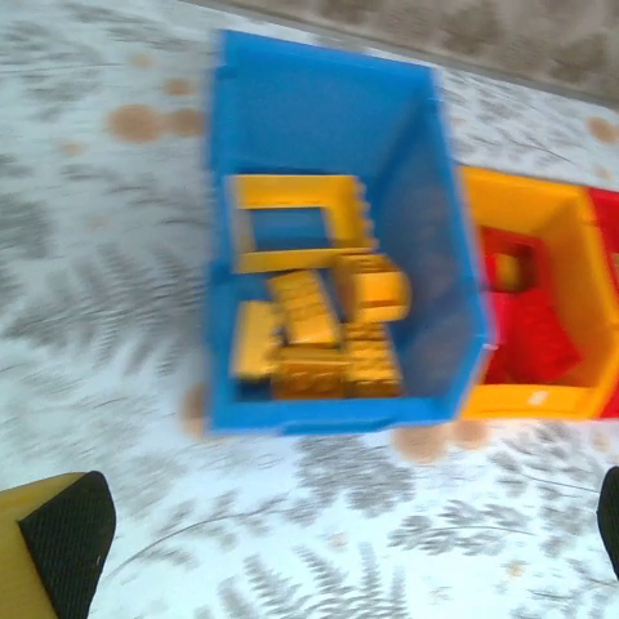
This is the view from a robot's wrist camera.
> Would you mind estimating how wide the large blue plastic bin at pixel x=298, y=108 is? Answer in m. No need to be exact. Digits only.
0.15
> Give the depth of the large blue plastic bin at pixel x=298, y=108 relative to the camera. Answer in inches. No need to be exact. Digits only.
14
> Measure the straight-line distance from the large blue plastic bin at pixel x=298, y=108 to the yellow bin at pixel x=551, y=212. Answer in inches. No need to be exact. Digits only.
9
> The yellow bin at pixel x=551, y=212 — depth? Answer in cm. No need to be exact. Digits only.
41
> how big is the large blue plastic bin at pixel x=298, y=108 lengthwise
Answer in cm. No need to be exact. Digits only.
25
